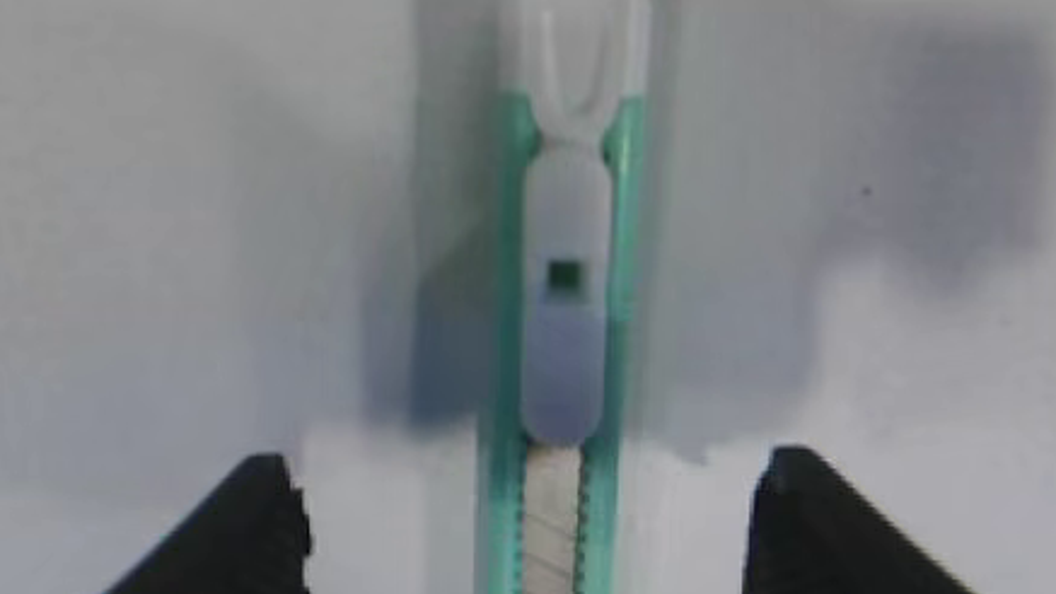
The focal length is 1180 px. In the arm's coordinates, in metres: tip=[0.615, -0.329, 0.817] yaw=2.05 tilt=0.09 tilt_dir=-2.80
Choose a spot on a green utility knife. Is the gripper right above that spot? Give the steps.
Green utility knife: pixel (578, 27)
Where the gripper would land: (516, 437)
Error right in the image ≈ 0.006 m
Error up in the image ≈ 0.044 m
Image right, in the arm's axes = (cos(yaw), sin(yaw)) = (cos(2.05), sin(2.05)) = (-0.461, 0.887)
Image up, in the arm's axes = (-sin(yaw), cos(yaw)) = (-0.887, -0.461)
Move = error right × image right + error up × image up = 0.006 × (-0.461, 0.887) + 0.044 × (-0.887, -0.461) = (-0.042, -0.015) m
Target = tip + move = (0.615, -0.329) + (-0.042, -0.015) = (0.573, -0.344) m
Distance to move = √((-0.042)² + (-0.015)²) = 0.045 m
Lined up (within 0.02 m)? 0.045 ≥ 0.02, so no
